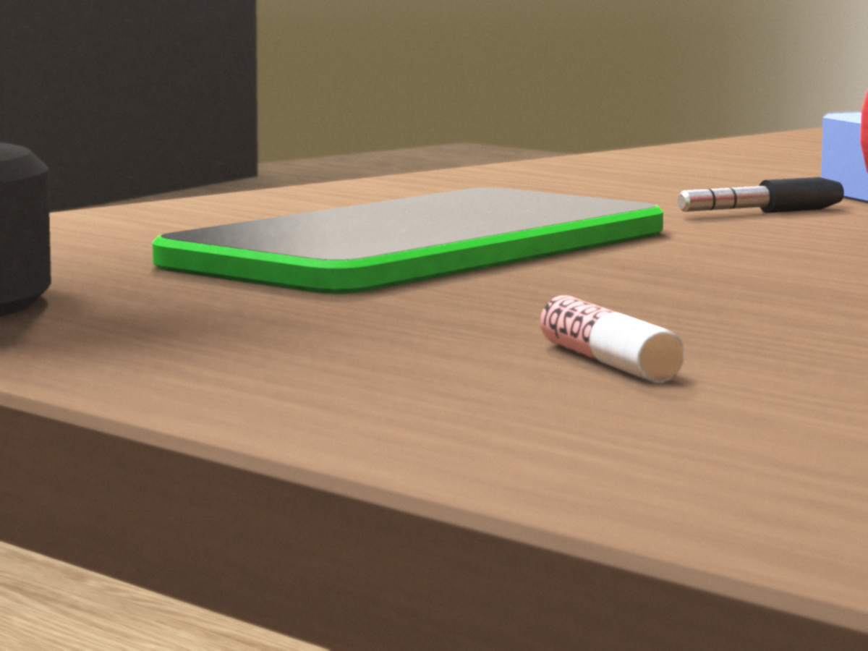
How big is the depth gap between the phone at 404,239 and the battery at 613,338, in centimetres? A rough figure will do.

Approx. 13 cm.

How big is the depth gap between the spot at pixel 392,197 and the spot at pixel 331,441, in centimetres? A rough figure will do.

Approx. 33 cm.

How big is the depth gap between the spot at pixel 220,0 and the spot at pixel 410,486, in centimetres? A rough figure will do.

Approx. 541 cm.

How big is the depth gap between the plug at 767,196 and the spot at pixel 544,390, in centimetres? A rough figure will do.

Approx. 25 cm.

Checking: how far is the spot at pixel 152,389 from my camera right now, in centimetres? A rough figure will do.

Approx. 45 cm.

What distance separates the spot at pixel 205,607 from the camera, in centimetres? A rough figure will do.

Approx. 41 cm.

Tell me the distance between the phone at 404,239 and the plug at 767,196. (in centimetres) A rough figure will do.

Approx. 16 cm.

